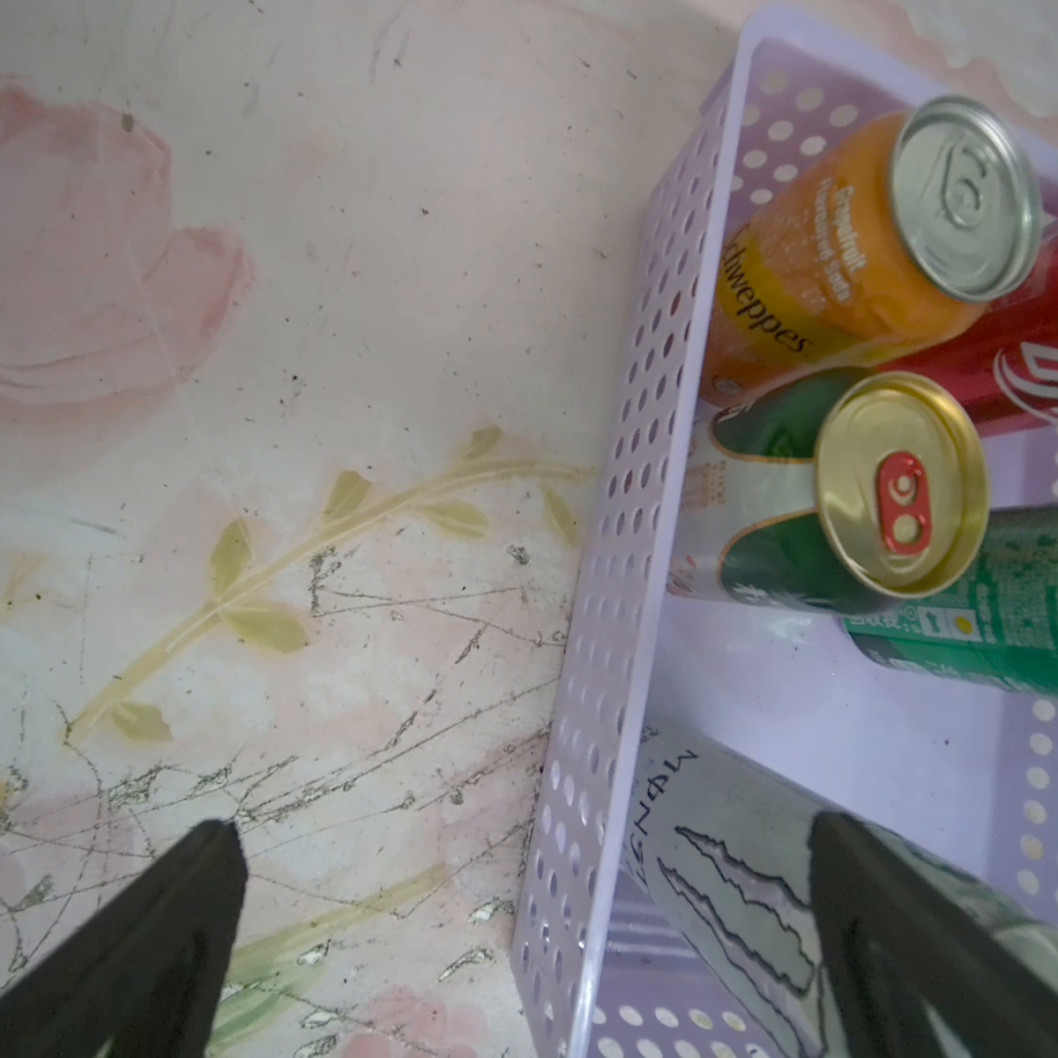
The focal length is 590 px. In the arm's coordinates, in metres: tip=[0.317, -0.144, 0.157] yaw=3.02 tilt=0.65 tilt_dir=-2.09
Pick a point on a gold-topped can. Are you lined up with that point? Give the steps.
Gold-topped can: pixel (831, 512)
Going straight down, the gripper lands at: (424, 700)
Gap right in the picture ≈ 0.087 m
Gap up in the picture ≈ 0.057 m
Picture right, in the arm's axes = (cos(yaw), sin(yaw)) = (cos(3.02), sin(3.02)) = (-0.993, 0.121)
Picture up, in the arm's axes = (-sin(yaw), cos(yaw)) = (-0.121, -0.993)
Move = gap right * picture right + gap up * picture up = 0.087 * (-0.993, 0.121) + 0.057 * (-0.121, -0.993) = (-0.093, -0.046) m
New position = tip + move = (0.317, -0.144) + (-0.093, -0.046) = (0.224, -0.190) m
Length of the move = sqrt((-0.093)^2 + (-0.046)^2) = 0.104 m
Lined up (within 0.02 m)? 0.104 >= 0.02, so no
